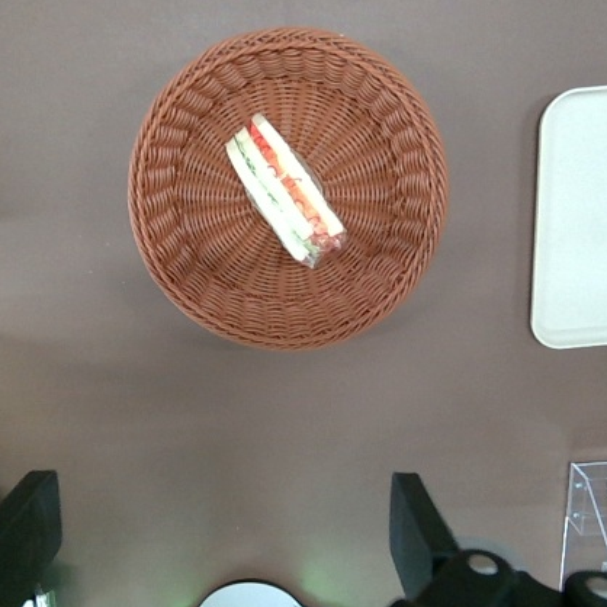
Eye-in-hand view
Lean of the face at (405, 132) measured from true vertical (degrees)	25
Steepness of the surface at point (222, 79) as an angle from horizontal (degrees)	62
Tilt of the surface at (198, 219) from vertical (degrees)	89
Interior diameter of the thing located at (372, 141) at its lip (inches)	10.8
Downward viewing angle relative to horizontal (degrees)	73
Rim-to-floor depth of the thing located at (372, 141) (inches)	1.9
